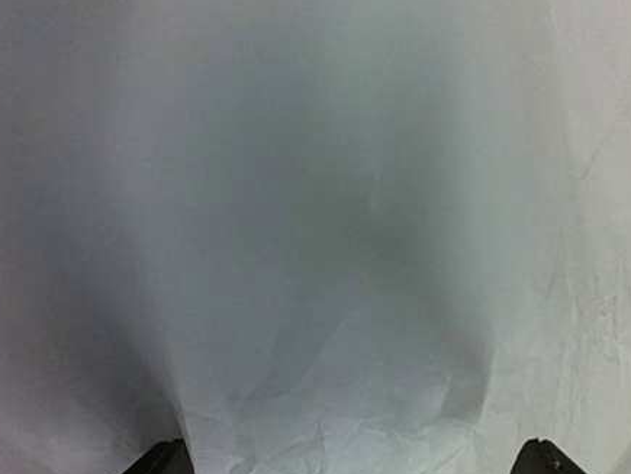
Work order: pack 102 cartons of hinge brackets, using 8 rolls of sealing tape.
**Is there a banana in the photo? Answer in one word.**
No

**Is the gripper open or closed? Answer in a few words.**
It is open

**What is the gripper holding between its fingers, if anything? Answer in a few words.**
Nothing between the fingers

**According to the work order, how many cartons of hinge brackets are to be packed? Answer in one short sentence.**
The work order calls for 102 cartons.

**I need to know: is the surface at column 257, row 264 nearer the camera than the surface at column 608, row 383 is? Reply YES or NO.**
YES.

